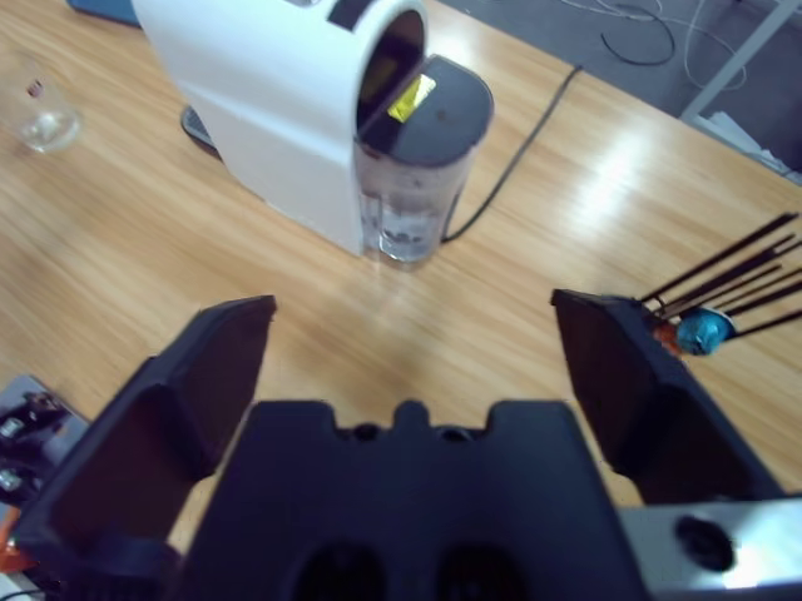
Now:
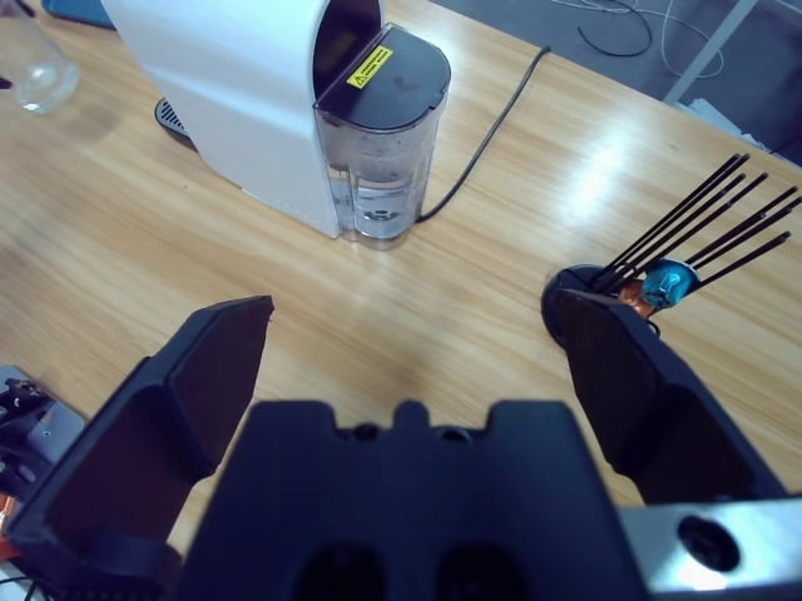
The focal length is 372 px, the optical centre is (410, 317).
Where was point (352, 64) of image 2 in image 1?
[394, 94]
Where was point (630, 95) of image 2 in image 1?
[662, 119]
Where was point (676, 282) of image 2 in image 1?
[713, 333]
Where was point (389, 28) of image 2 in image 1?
[432, 57]
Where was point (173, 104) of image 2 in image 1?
[201, 115]
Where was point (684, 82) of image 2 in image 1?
[707, 95]
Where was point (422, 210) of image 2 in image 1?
[448, 232]
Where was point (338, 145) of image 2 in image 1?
[374, 175]
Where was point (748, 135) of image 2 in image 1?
[767, 152]
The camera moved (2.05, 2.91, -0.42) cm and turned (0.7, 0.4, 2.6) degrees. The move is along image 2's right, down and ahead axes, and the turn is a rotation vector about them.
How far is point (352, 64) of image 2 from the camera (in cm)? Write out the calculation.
Same point in image 1: (394, 94)
Lens distortion: small
Corrected for the turn = (394, 94) rotated by (-0.7, -0.4, -2.6) degrees = (382, 101)
Shift in y = 101 - 64 = 37 px
Pixels from centre = 101 - 317 = -216 px
Depth = (focal length * move down - pixels from centre * move ahead) / shift = (372 * 2.91 - (-216) * (-0.42)) / 37 = (1082.52 - 90.72) / 37 = 991.8 / 37 = 26.8 cm
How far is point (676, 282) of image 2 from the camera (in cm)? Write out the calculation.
Same point in image 1: (713, 333)
Lens distortion: small
Corrected for the turn = (713, 333) rotated by (-0.7, -0.4, -2.6) degrees = (709, 324)
Shift in y = 324 - 282 = 42 px
Pixels from centre = 324 - 317 = 7 px
Depth = (focal length * move down - pixels from centre * move ahead) / shift = (372 * 2.91 - 7 * (-0.42)) / 42 = (1082.52 - (-2.94)) / 42 = 1085.46 / 42 = 25.8 cm
